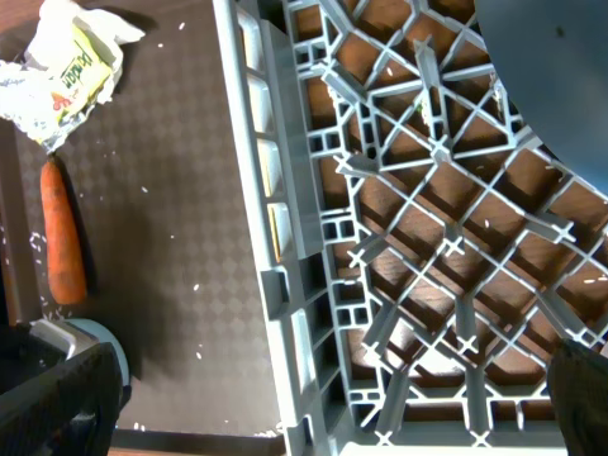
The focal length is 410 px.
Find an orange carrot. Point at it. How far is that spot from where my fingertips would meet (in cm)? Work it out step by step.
Where the fingertips would meet: at (338, 376), depth ≈ 9.5 cm
Orange carrot: at (66, 265), depth ≈ 37.6 cm
Forward = object depth - fingertip depth = 37.6 - 9.5 = 28.1 cm
Right of the fingertips ≈ -25.1 cm
Down from the fingertips ≈ 0.2 cm
Straight-line distance = sqrt(forward^2 + right^2 + down^2) = sqrt(28.1^2 + (-25.1)^2 + 0.2^2) = 37.7 cm
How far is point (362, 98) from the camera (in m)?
0.291
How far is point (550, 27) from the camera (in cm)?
15.0
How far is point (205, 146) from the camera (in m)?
0.351
